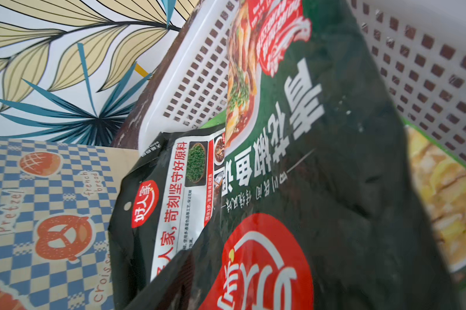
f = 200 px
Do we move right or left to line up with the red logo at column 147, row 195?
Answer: Left
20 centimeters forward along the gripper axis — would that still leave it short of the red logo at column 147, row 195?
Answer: Nope
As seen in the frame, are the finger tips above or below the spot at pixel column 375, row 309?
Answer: Above
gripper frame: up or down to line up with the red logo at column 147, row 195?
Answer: Down
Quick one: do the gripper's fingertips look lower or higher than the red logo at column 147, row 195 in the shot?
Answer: Lower
